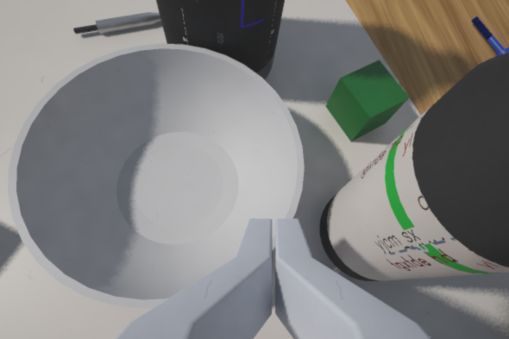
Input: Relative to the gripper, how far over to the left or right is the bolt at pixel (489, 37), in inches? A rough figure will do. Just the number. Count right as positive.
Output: 6
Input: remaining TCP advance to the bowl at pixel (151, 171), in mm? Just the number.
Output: 61
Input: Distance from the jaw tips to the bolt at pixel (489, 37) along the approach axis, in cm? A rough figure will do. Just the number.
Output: 15
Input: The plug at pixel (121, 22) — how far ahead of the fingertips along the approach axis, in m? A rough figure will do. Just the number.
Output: 0.11
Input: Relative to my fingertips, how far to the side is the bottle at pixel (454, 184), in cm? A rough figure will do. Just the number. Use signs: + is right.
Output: 4
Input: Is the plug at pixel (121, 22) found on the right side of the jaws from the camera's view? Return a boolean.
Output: false
